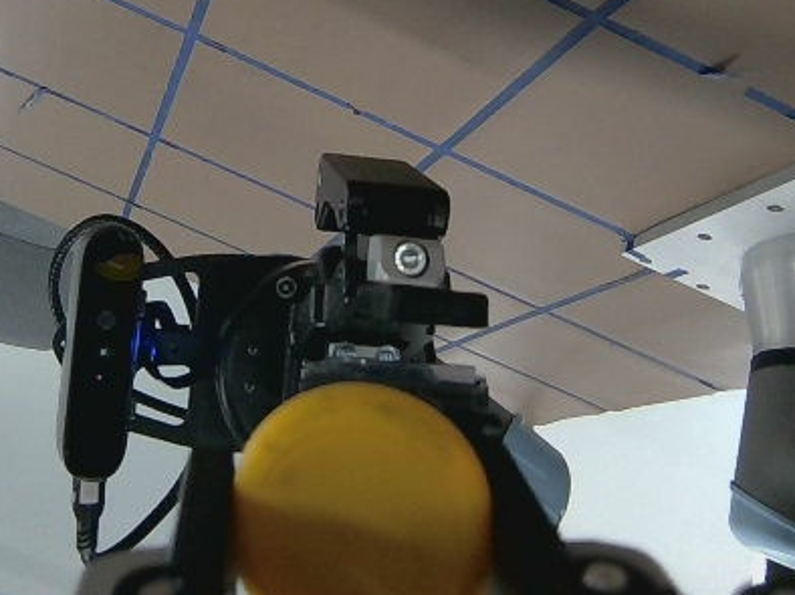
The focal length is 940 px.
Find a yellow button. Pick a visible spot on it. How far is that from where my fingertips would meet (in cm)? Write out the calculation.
Where the fingertips would meet: pixel (350, 504), depth ≈ 16.0 cm
Yellow button: pixel (364, 497), depth ≈ 13.3 cm
Forward = object depth − fingertip depth = 13.3 − 16.0 = -2.7 cm
Right of the fingertips ≈ 0.0 cm
Down from the fingertips ≈ -1.1 cm
Distance = √(forward² + right² + down²) = √((-2.7)² + 0.0² + (-1.1)²) = 2.9 cm
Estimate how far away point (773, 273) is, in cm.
70.8
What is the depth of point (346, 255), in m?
0.317
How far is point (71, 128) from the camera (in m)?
1.052
